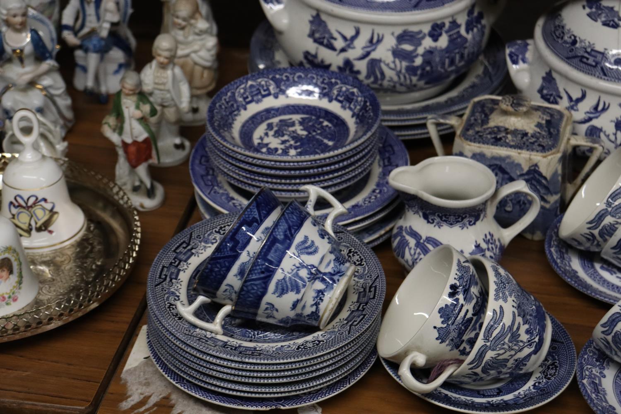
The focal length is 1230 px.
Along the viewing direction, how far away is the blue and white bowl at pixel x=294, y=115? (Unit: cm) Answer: Approx. 110.6 cm.
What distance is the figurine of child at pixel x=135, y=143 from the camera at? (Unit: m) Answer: Approx. 1.043 m.
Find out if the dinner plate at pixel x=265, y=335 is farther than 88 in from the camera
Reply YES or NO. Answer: NO.
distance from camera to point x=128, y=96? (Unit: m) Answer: Approx. 1.035 m.
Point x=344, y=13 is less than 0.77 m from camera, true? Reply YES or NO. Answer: NO.
